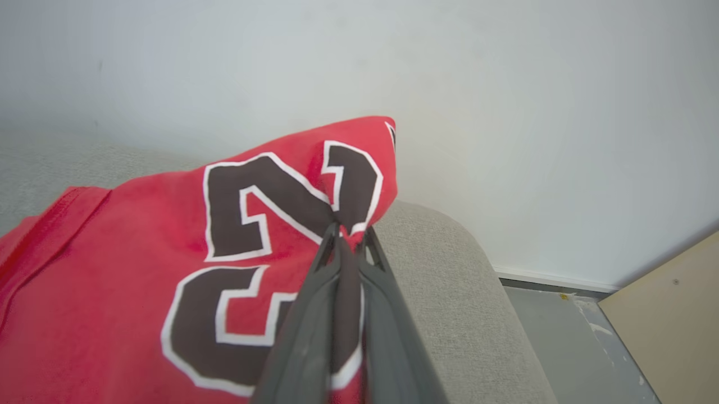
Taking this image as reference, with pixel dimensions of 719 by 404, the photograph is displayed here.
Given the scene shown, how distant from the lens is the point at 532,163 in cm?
48.3

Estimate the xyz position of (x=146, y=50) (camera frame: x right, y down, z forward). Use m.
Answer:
(-0.256, -0.184, 0.321)

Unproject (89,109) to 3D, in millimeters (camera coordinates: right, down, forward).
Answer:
(-370, -128, 362)

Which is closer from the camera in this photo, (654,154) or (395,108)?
(395,108)

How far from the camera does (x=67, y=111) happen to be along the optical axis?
36.2cm

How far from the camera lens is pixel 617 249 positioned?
0.687 meters

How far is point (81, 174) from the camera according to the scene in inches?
8.24

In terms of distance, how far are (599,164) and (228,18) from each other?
0.634 m

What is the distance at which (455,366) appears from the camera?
0.204 metres

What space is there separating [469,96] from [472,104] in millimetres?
14

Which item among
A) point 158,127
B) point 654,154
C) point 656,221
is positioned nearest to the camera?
point 158,127

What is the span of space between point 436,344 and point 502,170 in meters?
0.379

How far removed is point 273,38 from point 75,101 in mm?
289

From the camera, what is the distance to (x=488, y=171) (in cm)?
49.0

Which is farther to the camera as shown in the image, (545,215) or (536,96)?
(545,215)

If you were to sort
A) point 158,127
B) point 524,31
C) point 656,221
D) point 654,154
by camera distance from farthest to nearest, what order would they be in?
1. point 656,221
2. point 654,154
3. point 158,127
4. point 524,31

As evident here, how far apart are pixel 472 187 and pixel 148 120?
1.756 ft

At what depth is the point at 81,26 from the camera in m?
0.296

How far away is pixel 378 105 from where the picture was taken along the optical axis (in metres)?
0.393

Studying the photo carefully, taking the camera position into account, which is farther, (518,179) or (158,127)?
(518,179)

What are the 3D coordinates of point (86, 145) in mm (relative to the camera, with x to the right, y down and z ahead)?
(-245, -51, 238)

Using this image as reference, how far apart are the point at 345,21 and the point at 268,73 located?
0.115m

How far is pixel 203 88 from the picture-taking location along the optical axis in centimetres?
35.9
